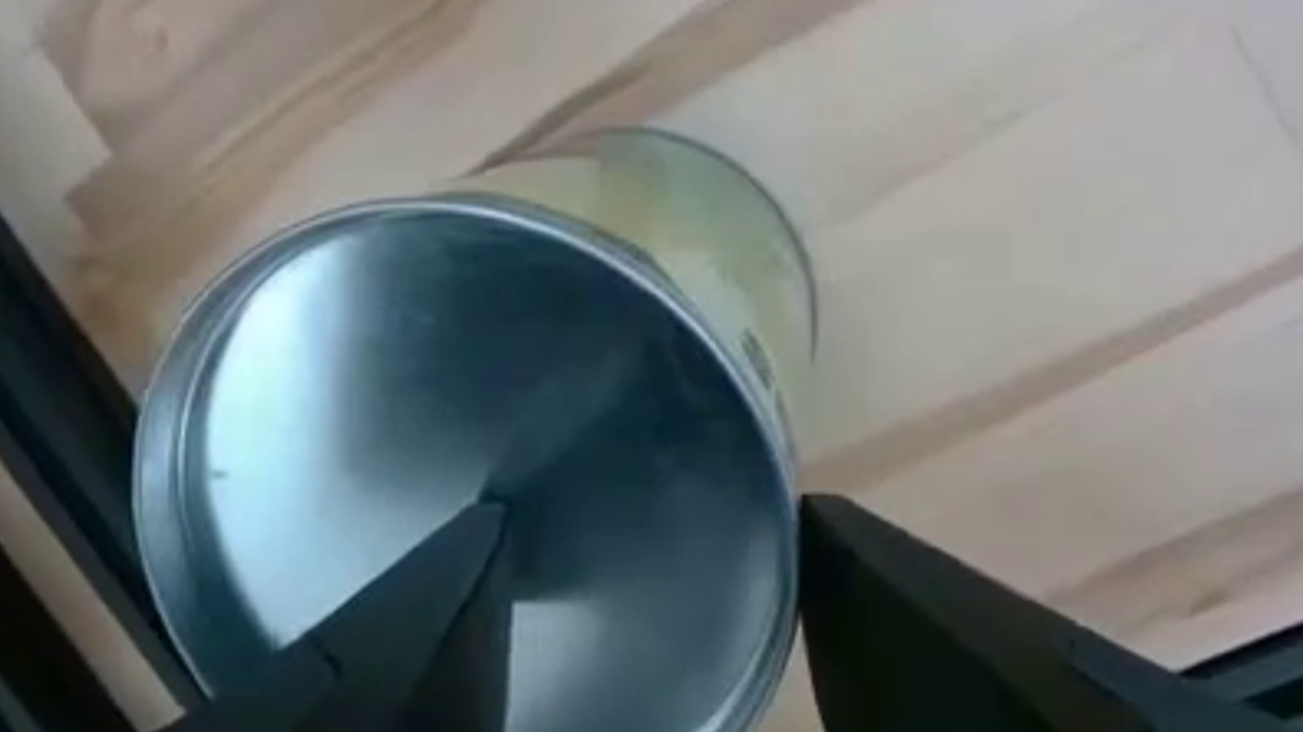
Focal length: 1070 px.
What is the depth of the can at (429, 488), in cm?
10.6
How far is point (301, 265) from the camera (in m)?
0.10
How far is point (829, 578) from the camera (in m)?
0.09
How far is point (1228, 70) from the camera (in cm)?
16.5
